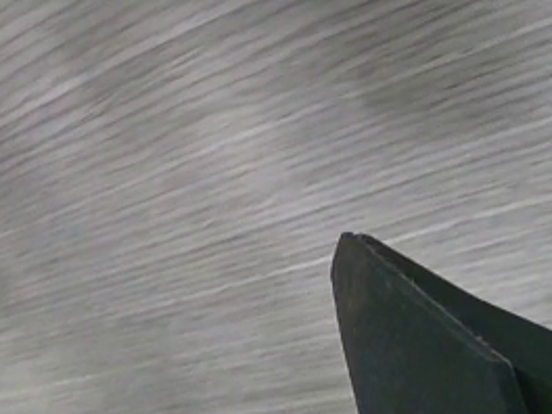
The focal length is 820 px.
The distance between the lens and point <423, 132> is 0.179 m.
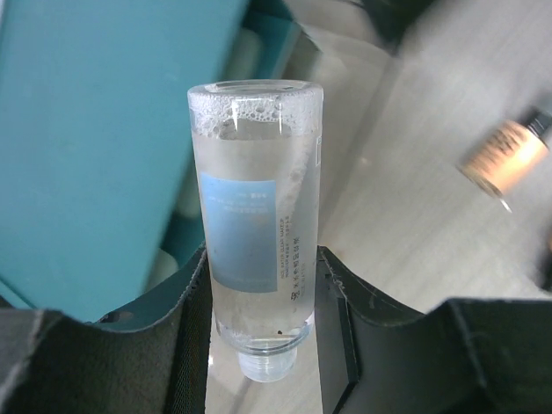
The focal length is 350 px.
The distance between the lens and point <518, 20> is 0.288 m.
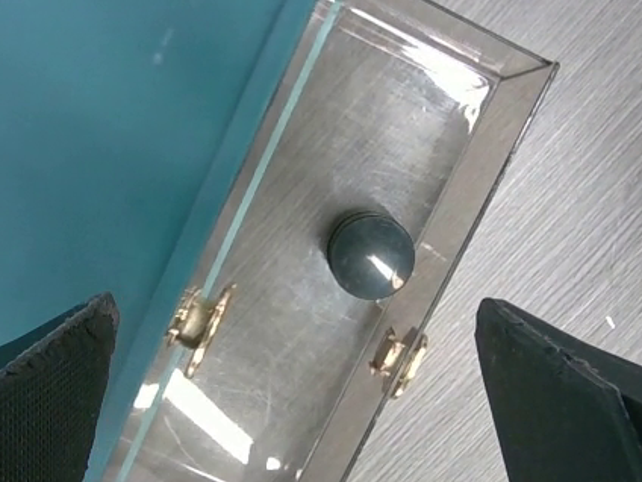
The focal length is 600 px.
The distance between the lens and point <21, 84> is 0.179 m.
